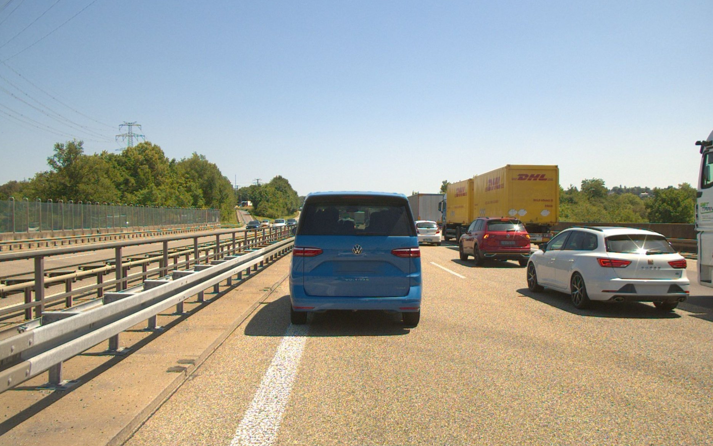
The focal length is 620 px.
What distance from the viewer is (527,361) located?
677cm

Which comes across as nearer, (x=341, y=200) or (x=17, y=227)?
(x=341, y=200)

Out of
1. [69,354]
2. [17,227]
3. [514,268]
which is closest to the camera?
[69,354]

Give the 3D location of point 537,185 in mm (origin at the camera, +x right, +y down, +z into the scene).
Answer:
(8714, -1717, 29490)

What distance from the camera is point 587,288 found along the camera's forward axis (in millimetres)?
10795

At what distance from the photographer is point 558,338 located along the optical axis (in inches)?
314

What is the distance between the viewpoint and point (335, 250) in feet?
27.4

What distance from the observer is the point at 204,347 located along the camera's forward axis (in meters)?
6.96

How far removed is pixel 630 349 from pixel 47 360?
6.29 metres

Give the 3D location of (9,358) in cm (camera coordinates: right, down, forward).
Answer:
(-212, 79, 380)

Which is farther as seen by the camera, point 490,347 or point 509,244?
point 509,244

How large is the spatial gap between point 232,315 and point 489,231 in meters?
13.3

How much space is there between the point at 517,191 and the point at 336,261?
22614mm

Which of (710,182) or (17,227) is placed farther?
(17,227)

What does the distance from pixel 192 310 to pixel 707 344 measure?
7.22m

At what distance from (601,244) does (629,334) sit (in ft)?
8.34

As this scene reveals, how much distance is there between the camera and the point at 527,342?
7.76 metres

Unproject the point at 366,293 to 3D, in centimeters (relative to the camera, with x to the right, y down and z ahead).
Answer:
(13, 91, 836)

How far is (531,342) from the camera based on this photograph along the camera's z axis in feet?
25.5

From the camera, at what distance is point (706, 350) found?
7.45 meters

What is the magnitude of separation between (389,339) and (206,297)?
168 inches

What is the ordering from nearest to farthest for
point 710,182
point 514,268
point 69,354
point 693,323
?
point 69,354, point 693,323, point 710,182, point 514,268

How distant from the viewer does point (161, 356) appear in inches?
257
